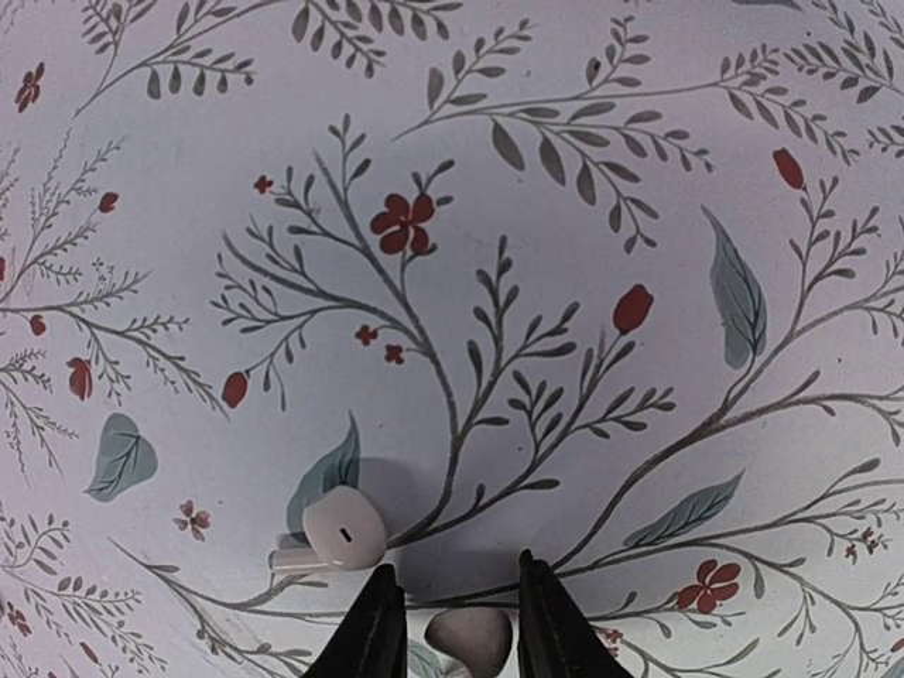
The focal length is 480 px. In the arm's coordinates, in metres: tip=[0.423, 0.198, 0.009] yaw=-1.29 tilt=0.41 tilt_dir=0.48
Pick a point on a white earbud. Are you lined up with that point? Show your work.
White earbud: pixel (469, 639)
Spot straight below the gripper: (460, 578)
Error right in the image ≈ 0.001 m
Error up in the image ≈ -0.013 m
Image right, in the arm's axes = (cos(yaw), sin(yaw)) = (cos(-1.29), sin(-1.29)) = (0.277, -0.961)
Image up, in the arm's axes = (-sin(yaw), cos(yaw)) = (0.961, 0.277)
Move = error right × image right + error up × image up = 0.001 × (0.277, -0.961) + (-0.013) × (0.961, 0.277) = (-0.012, -0.005) m
New position = tip + move = (0.423, 0.198) + (-0.012, -0.005) = (0.411, 0.193) m
Distance to move = √((-0.012)² + (-0.005)²) = 0.013 m
Lined up (within 0.02 m)? 0.013 < 0.02, so yes
